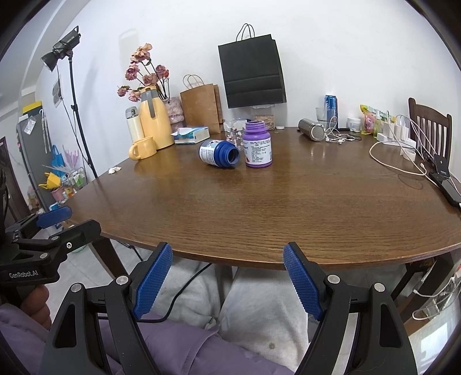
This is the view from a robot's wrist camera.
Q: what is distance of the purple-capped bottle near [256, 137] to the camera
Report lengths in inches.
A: 14 in
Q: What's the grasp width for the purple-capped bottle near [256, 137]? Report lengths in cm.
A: 6 cm
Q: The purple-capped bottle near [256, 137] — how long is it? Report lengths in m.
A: 0.10 m
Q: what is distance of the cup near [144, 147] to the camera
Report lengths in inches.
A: 25 in
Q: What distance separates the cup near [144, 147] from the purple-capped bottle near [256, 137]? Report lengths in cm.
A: 50 cm
